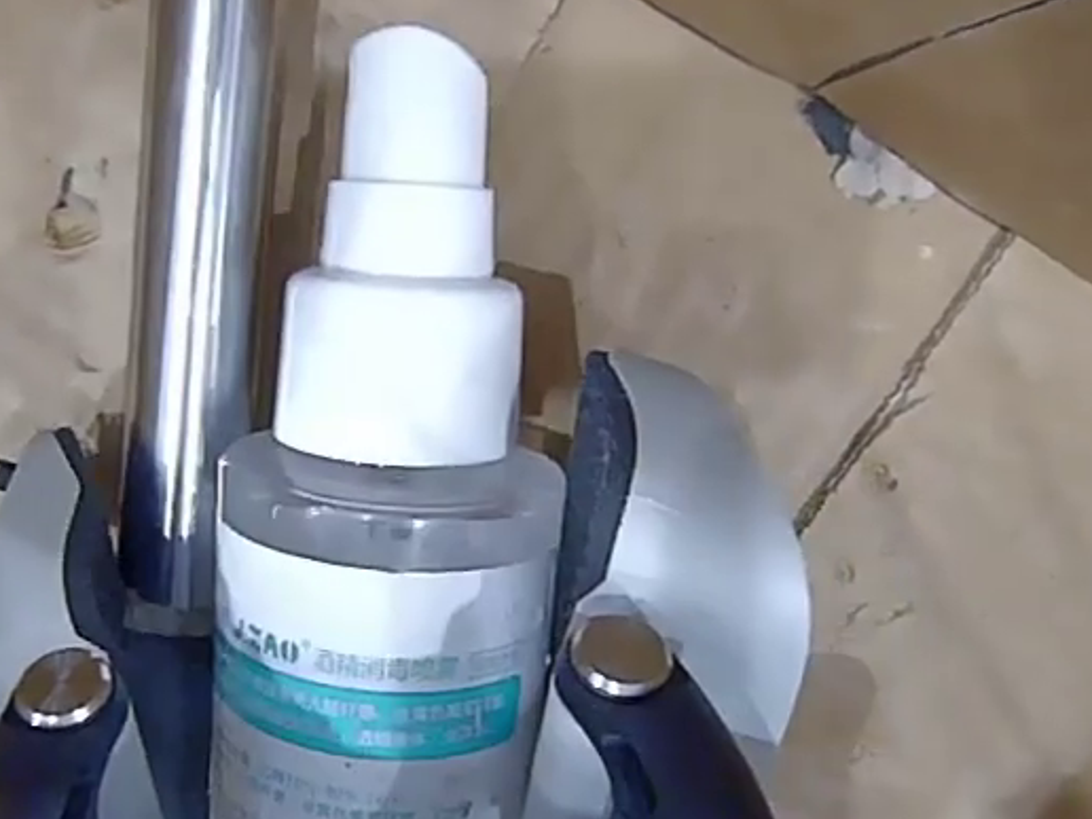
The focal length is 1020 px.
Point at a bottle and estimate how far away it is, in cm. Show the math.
Location: (390, 523)
Edge pixels: (216, 555), (550, 564)
Apparent span = √((550 - 216)² + (564 - 555)²) = 334 px
Physical span ≈ 3.3 cm
Depth = focal length × physical span / apparent span = 1020 × 3.3 / 334 = 10.1 cm
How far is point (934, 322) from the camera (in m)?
0.127
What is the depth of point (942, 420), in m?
0.129
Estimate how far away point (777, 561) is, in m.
0.097
